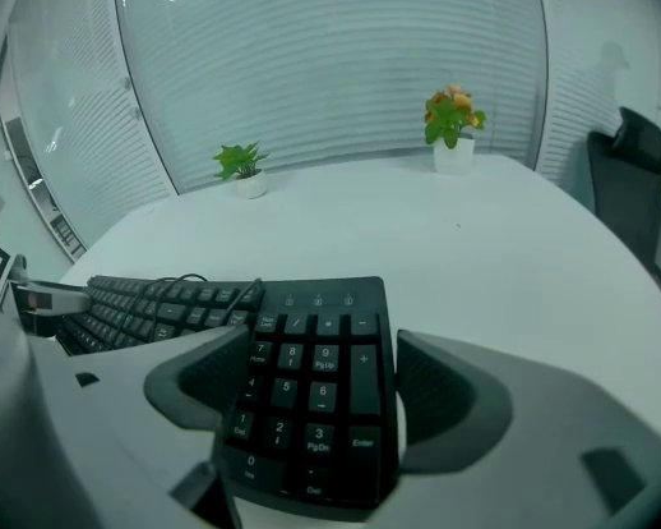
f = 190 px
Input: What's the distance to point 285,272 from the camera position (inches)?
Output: approx. 6.7 in
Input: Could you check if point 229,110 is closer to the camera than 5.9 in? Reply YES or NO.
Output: NO
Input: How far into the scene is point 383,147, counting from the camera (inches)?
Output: approx. 15.5 in
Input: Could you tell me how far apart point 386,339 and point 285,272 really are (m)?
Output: approx. 0.101 m
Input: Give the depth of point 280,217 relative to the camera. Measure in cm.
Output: approx. 24.0 cm
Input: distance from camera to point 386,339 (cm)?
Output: approx. 10.7 cm
